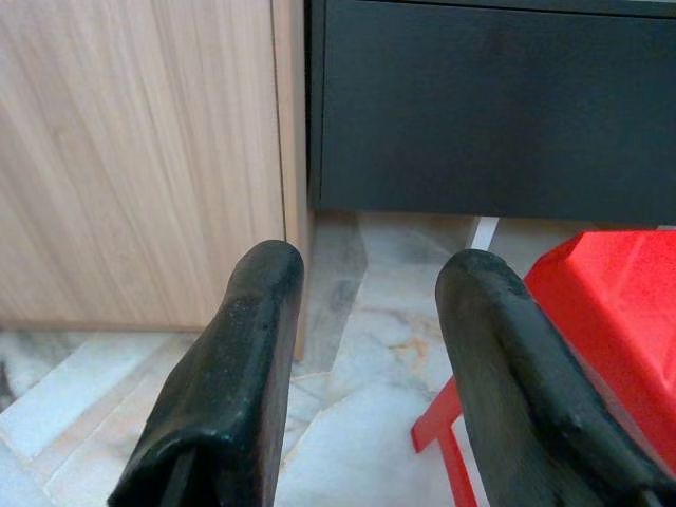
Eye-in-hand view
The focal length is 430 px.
How far into the scene is the surface at (661, 391), counting from the camera (millimetres)?
=> Around 252 millimeters.
Of the surface at (571, 362) and the surface at (135, 57), which lies nearer to the camera?
=> The surface at (571, 362) is closer to the camera.
Camera distance of the surface at (86, 81) (millimetres)?
=> Maybe 430 millimeters.
Please tell me the depth of the surface at (336, 420) as seen from the camera. [millimetres]
=> Around 699 millimeters.
